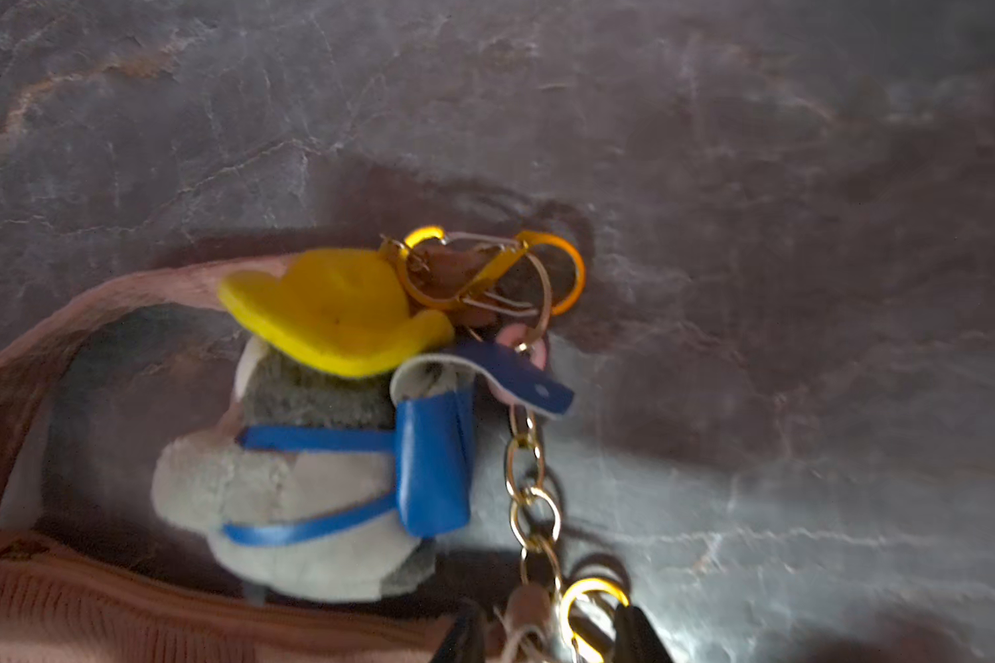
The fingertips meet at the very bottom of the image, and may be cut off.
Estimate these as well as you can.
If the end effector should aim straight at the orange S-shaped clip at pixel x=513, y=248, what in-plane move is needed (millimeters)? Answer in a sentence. The horizontal and vertical correction to target the orange S-shaped clip at pixel x=513, y=248 is 10 mm to the left and 60 mm up.
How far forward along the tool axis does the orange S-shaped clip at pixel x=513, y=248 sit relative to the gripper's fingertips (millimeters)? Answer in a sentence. The approach depth from the fingertips to the orange S-shaped clip at pixel x=513, y=248 is about 78 mm.
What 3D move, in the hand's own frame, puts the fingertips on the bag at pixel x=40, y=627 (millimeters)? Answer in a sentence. Measured from the fingertips in the end effector's frame, the bag at pixel x=40, y=627 lies 181 mm to the left, 58 mm down and 42 mm forward.
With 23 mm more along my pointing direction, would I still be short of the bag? yes
